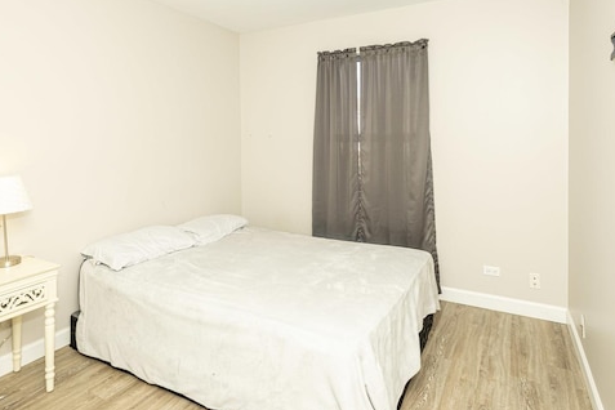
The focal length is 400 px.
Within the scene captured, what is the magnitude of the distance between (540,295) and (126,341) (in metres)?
3.11

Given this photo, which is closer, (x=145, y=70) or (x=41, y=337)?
(x=41, y=337)

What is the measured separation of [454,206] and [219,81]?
8.54 feet

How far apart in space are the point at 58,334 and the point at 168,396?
41.5 inches

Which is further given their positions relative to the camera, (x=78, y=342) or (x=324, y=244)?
(x=324, y=244)

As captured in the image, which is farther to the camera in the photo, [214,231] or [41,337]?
[214,231]

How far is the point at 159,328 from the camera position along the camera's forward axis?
2.30 metres

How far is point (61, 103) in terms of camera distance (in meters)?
2.62

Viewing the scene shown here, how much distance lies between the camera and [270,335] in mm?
1945

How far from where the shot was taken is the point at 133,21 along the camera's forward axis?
3059 mm

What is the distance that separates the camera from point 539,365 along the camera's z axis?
270cm

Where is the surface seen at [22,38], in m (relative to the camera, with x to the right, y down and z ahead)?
(-1.79, -1.05, 2.35)

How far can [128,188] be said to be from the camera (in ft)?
10.4

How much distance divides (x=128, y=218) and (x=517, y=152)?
3179 millimetres

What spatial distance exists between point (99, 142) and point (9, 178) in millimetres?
823

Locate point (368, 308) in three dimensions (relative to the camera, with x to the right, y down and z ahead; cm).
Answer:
(30, 51, 208)

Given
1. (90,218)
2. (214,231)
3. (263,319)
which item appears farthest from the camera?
(214,231)

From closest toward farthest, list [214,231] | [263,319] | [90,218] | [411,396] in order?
[263,319]
[411,396]
[90,218]
[214,231]

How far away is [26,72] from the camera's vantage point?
240cm

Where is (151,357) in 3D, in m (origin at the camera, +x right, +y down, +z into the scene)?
(-0.91, 0.88, 2.34)

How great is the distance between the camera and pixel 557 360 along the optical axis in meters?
2.77

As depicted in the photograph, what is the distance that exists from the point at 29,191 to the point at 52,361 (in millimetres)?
1056

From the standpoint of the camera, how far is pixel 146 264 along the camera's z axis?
106 inches
